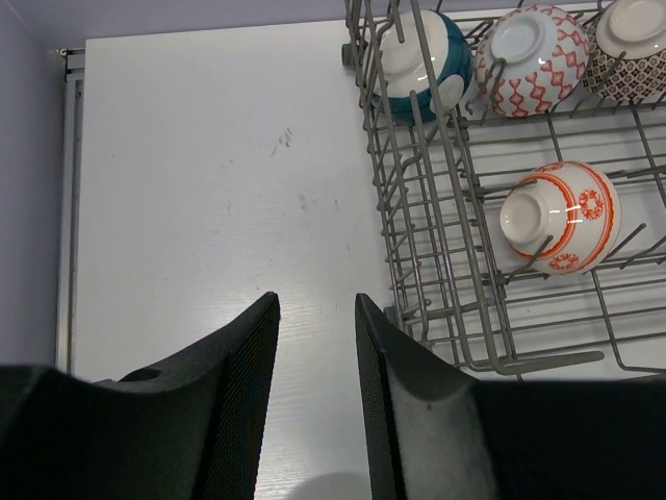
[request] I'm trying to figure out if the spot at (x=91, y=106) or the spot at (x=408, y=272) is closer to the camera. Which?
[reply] The spot at (x=408, y=272).
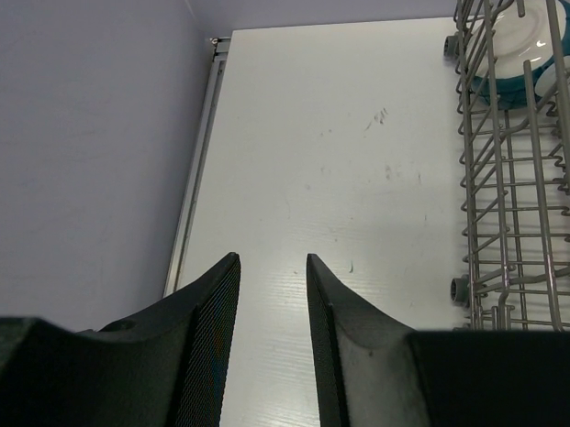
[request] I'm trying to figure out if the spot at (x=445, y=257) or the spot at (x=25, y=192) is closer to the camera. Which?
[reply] The spot at (x=25, y=192).
